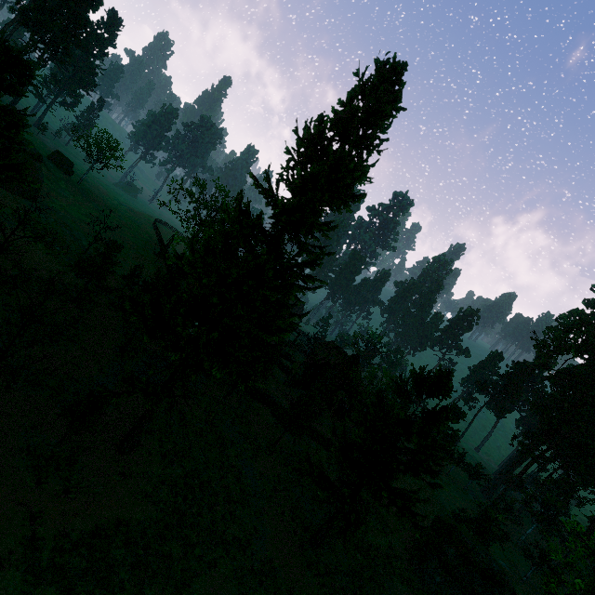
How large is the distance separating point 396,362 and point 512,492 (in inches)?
1290

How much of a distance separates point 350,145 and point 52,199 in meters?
41.5

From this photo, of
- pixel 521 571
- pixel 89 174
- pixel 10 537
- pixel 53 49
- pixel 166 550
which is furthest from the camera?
pixel 89 174

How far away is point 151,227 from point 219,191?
97.7 feet

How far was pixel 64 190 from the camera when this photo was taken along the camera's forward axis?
43.6 meters

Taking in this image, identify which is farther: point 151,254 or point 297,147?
point 151,254

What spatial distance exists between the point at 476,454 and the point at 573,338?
40.4 metres

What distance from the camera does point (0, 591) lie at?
32.1ft

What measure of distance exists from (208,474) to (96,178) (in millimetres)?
83117

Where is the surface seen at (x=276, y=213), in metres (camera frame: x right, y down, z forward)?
(-0.95, -3.82, 13.52)

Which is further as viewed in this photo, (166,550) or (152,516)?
(152,516)

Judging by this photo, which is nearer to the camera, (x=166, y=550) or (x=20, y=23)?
(x=166, y=550)

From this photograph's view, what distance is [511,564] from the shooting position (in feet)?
121

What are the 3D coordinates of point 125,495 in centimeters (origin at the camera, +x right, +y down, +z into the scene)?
(-877, 1010, 1521)

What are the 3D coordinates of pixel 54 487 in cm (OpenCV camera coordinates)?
(-1088, 851, 1331)

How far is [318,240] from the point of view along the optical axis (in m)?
13.8

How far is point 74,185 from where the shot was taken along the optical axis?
159 ft

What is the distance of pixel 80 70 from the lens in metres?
68.1

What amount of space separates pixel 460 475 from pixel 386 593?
1834 inches

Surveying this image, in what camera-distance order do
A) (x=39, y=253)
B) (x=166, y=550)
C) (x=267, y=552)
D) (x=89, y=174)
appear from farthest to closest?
(x=89, y=174) → (x=39, y=253) → (x=267, y=552) → (x=166, y=550)

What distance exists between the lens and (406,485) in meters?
37.2

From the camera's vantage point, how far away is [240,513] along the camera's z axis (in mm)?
18234

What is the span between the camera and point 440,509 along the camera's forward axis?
120 feet
